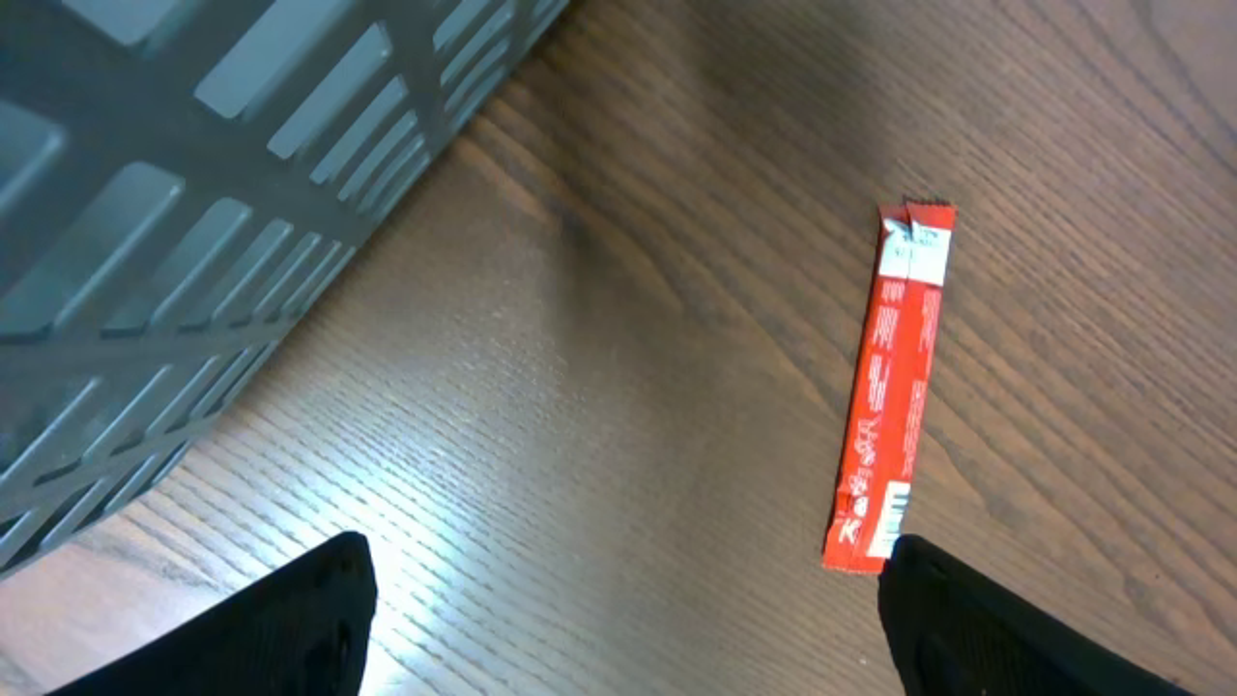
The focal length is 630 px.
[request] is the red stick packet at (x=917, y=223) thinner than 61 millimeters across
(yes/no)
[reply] yes
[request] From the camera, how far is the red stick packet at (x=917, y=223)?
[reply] around 26.3 centimeters
